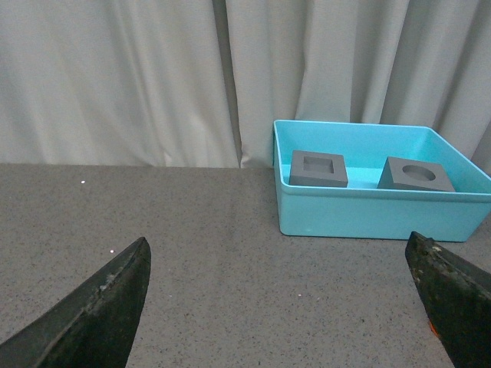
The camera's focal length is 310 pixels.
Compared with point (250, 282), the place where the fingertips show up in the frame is higher.
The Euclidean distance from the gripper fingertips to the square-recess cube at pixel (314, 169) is 431 mm.
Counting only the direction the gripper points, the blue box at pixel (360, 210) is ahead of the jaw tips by 292 mm.
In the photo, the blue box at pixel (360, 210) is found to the right of the gripper.
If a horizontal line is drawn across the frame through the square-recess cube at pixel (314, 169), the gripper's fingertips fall below it.
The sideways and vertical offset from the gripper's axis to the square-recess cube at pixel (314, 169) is 108 mm right and 163 mm down.
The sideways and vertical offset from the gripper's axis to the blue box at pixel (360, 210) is 160 mm right and 185 mm down.
